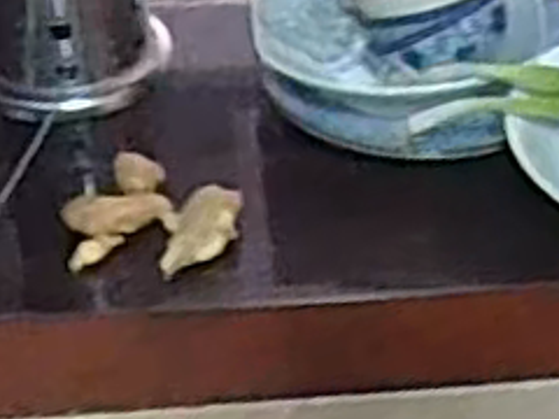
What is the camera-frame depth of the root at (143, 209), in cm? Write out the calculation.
Opposite edges: (61, 214), (240, 214)
Actual span across the line of sight ≈ 9.4 cm
Apparent span = 240 − 61 = 179 px
Focal length ≈ 1400 px
Distance = focal length × actual span ÷ apparent span = 1400 × 9.4 ÷ 179 = 73.5 cm
